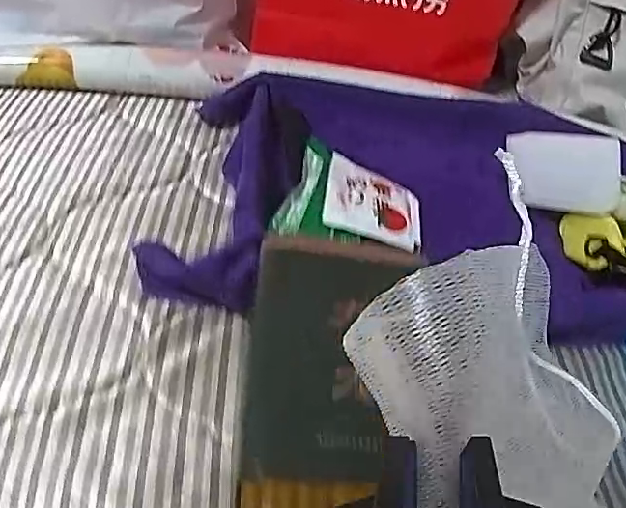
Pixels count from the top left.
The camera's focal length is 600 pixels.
How far away from the viewer does the spot at (214, 453) sit? Measure in millimetres. Leave out the unit. 248
If I'm looking through this camera, how far away is the white sponge block at (565, 169)? Measure in millimetres. Leave out the unit. 378
Checking: how far is the dark green box at (314, 396) from my camera right now? Measure in millimetres. Leave out the unit. 202
From this vantage point, how far off is the purple cloth at (444, 174)? Measure in millimetres. Leave out the unit. 431
From where the camera stands, is the small packet at (372, 203) or the spot at (554, 42) closer? small packet at (372, 203)
